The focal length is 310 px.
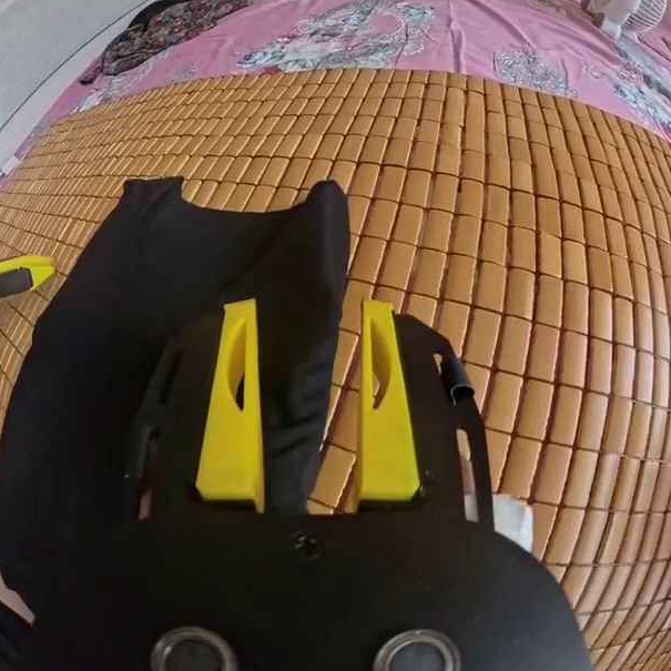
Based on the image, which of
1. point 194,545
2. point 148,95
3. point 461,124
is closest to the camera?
point 194,545

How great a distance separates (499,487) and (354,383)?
0.127 meters

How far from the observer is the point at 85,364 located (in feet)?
0.794

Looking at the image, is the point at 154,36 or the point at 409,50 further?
the point at 154,36

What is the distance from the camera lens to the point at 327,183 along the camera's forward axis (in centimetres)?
25.9

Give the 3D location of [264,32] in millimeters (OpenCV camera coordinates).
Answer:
(-135, -636, 452)

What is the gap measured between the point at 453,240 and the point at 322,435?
0.184m

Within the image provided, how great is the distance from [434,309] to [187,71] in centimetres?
66.7

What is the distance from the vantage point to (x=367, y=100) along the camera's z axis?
313 mm

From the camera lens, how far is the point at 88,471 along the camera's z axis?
0.688 feet

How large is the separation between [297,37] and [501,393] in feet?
2.173

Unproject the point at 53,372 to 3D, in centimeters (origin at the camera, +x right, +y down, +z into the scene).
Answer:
(-29.2, 4.8, 24.4)

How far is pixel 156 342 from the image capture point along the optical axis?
0.244m

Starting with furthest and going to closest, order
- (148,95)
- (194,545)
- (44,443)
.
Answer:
1. (148,95)
2. (44,443)
3. (194,545)

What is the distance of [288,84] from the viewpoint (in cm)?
35.9

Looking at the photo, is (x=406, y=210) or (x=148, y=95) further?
(x=148, y=95)

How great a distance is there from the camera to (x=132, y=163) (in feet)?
1.161

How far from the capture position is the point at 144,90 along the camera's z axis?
459mm

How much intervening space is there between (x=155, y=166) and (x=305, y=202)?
252 mm

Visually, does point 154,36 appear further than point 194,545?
Yes

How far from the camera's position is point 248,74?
38.7cm

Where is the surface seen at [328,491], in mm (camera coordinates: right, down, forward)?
(-3, 108, 204)

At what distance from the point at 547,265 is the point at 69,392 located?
1.470ft
